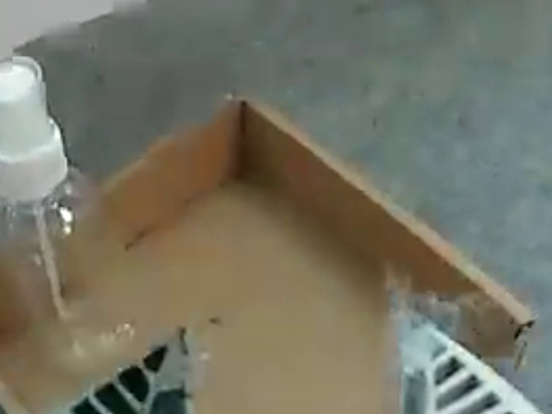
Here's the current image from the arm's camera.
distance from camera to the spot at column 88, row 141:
17.5 inches
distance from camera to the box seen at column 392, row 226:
14.0 inches
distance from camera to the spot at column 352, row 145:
16.9 inches
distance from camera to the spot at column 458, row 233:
15.6 inches
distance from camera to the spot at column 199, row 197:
16.3 inches
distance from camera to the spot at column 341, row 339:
14.4 inches
